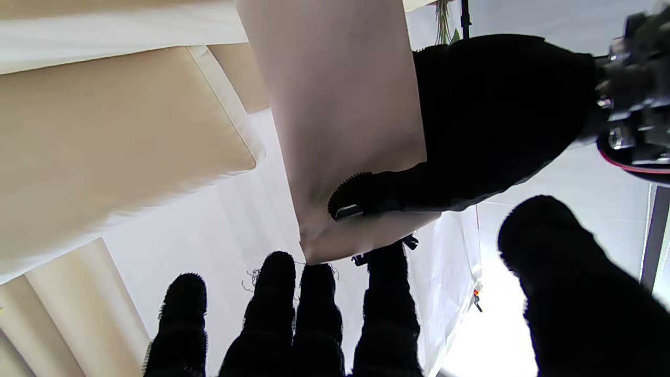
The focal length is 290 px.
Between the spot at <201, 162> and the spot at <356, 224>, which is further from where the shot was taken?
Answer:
The spot at <201, 162>
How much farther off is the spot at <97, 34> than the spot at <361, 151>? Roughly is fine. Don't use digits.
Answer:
Seven inches
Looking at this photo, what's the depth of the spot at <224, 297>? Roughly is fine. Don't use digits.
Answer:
Twenty inches
